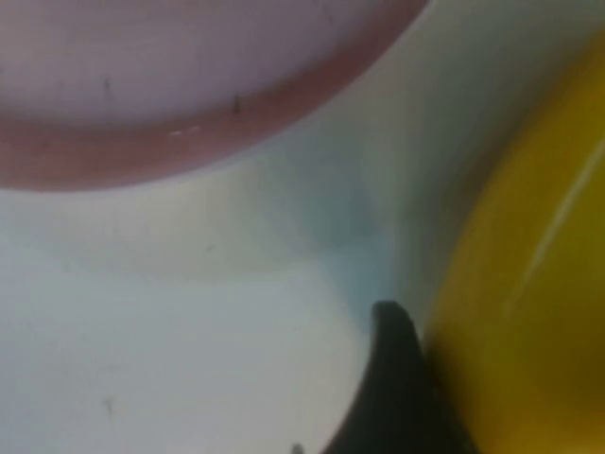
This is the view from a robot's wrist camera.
* **point 390,308 compared to point 491,19, nearer:** point 390,308
* **point 229,19 depth (from camera) (centimetres):** 16
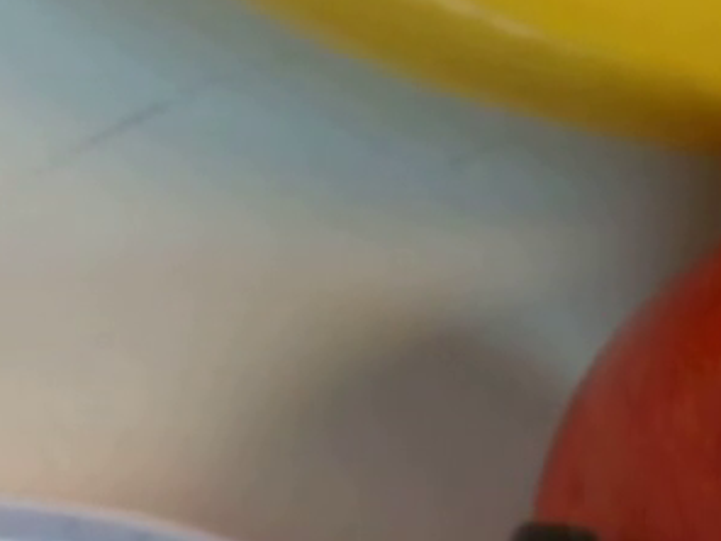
* **point 220,220 compared to point 541,37, nearer:** point 541,37
* **point 59,498 depth (from camera) (centimetres):** 19
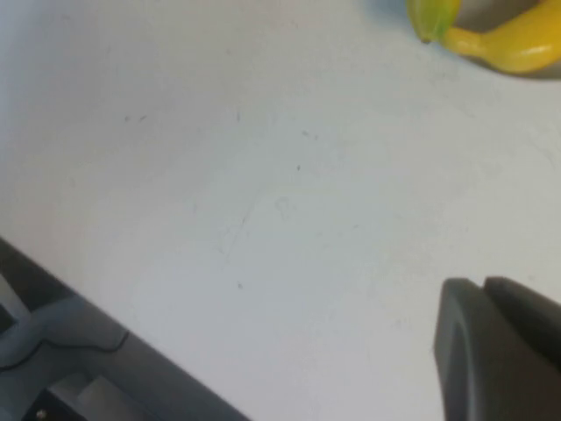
* **point 463,36 compared to point 523,375, nearer:** point 523,375
* **point 478,69 depth (from camera) (centimetres):** 37
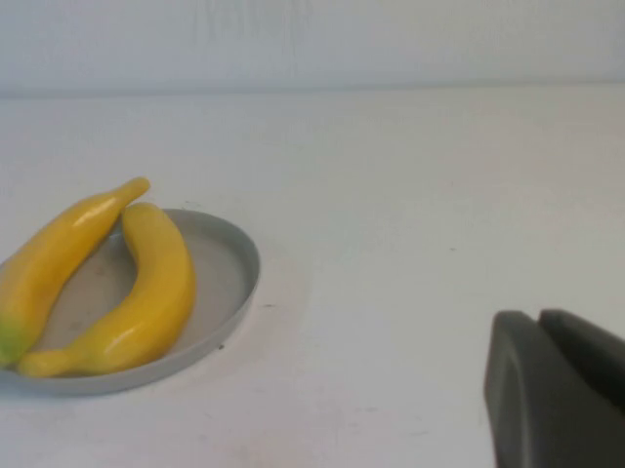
* **point 214,166 compared to point 118,253, nearer:** point 118,253
* **point 23,95 depth (from camera) (centimetres):** 80
